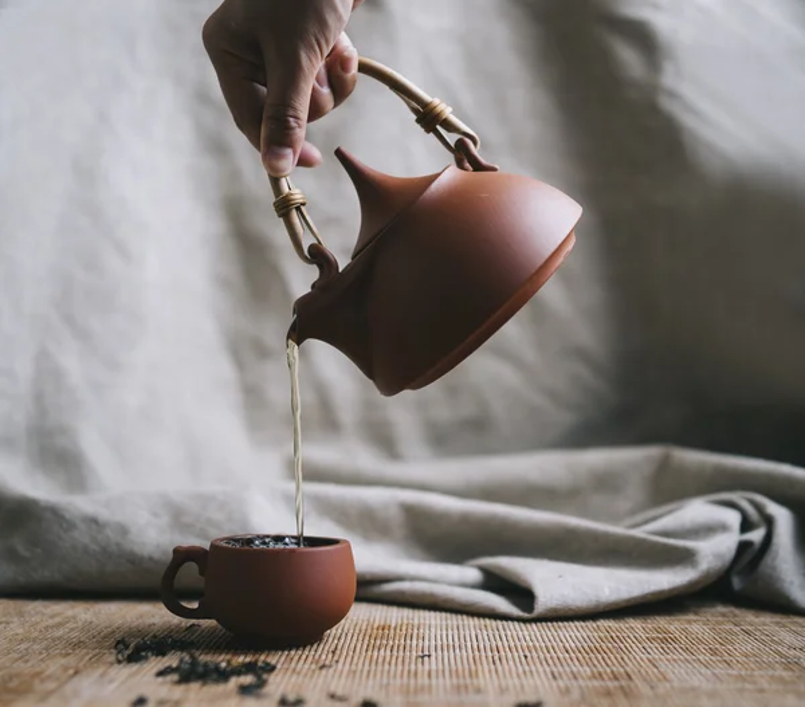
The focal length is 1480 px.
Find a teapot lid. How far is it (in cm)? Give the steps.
Position in the image: (380, 196)
Opposite edges: (352, 256), (392, 177)
Apparent size = sqrt((392 - 352)^2 + (256 - 177)^2) = 89 px
Actual size ≈ 4.2 cm
Distance = focal length * actual size / apparent size = 1480 * 4.2 / 89 = 69.8 cm
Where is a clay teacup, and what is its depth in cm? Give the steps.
Position in the image: (269, 588)
Opposite edges: (163, 584), (354, 590)
Apparent size = sqrt((354 - 163)^2 + (590 - 584)^2) = 191 px
Actual size ≈ 9.2 cm
Distance = focal length * actual size / apparent size = 1480 * 9.2 / 191 = 71.3 cm
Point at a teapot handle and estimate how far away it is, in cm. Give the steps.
Position in the image: (424, 118)
Opposite edges: (285, 223), (448, 107)
Apparent size = sqrt((448 - 285)^2 + (223 - 107)^2) = 200 px
Actual size ≈ 10.0 cm
Distance = focal length * actual size / apparent size = 1480 * 10.0 / 200 = 74.0 cm
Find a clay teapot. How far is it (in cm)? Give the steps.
Position in the image: (427, 256)
Opposite edges: (298, 342), (523, 176)
Apparent size = sqrt((523 - 298)^2 + (342 - 176)^2) = 280 px
Actual size ≈ 12.7 cm
Distance = focal length * actual size / apparent size = 1480 * 12.7 / 280 = 67.1 cm
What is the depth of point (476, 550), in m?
0.932
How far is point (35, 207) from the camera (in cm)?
98.6
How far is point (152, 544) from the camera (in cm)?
88.6
